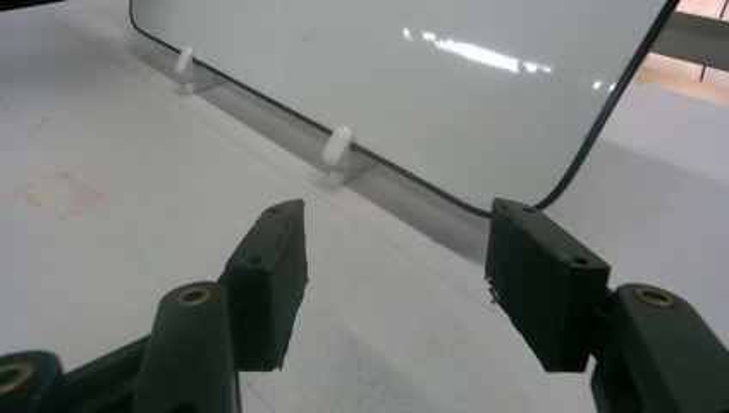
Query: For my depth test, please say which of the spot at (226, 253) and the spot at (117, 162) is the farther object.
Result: The spot at (117, 162)
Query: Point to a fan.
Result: I don't see any fan in this image.
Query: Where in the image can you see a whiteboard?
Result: (413, 95)
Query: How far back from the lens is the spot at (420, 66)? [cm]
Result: 19.6 cm
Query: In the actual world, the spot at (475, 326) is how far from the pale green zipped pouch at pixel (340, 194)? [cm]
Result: This photo doesn't show any pale green zipped pouch.
